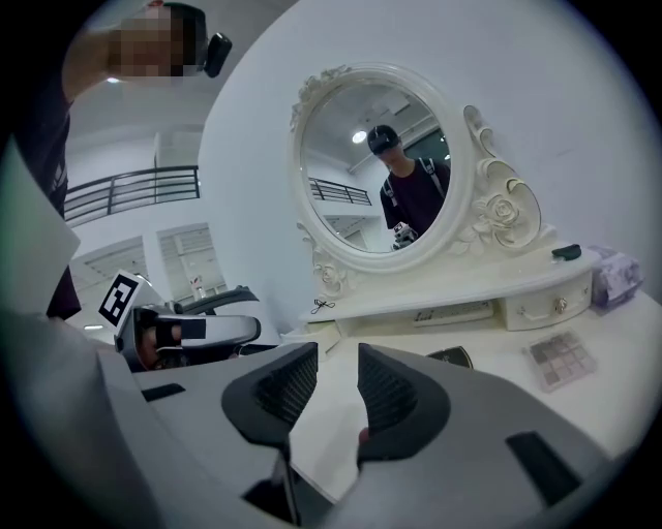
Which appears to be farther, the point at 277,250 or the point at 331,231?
the point at 277,250

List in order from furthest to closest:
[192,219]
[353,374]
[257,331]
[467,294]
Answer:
[192,219], [353,374], [467,294], [257,331]

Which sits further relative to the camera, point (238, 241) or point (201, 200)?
point (201, 200)

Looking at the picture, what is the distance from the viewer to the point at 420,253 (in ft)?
1.12

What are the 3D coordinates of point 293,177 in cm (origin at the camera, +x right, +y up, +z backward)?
(-15.7, 34.5, -54.0)

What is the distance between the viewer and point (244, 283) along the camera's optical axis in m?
1.25

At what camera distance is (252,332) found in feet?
0.48

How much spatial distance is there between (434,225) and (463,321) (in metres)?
0.22

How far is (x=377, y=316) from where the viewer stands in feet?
1.51

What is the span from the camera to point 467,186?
240mm

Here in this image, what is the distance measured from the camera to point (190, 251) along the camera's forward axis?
2.59 m

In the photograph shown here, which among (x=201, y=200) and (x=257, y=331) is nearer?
(x=257, y=331)

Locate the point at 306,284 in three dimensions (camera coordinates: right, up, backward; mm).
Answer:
(-129, -81, -720)

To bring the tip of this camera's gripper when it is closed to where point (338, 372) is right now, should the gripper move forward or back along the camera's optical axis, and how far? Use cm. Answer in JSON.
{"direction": "forward", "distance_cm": 19.7}

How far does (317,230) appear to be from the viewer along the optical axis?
1.723 feet

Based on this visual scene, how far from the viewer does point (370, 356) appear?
0.289 feet

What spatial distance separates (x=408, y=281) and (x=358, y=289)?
0.16m

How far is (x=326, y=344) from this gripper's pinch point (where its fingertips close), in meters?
0.32

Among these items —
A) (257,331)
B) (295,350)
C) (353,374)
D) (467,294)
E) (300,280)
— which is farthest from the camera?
(300,280)

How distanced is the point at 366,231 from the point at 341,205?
125 millimetres

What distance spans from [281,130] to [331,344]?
84.9cm

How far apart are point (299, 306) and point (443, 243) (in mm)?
711

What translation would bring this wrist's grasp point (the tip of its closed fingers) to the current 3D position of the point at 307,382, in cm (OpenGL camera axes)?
(-1.1, -2.4, 1.7)

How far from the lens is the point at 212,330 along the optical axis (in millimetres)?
118

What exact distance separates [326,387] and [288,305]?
0.67 metres

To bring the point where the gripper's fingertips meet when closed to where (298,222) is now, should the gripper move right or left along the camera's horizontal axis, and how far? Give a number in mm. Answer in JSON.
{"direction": "left", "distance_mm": 128}

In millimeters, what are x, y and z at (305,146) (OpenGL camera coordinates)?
(-108, 457, -499)
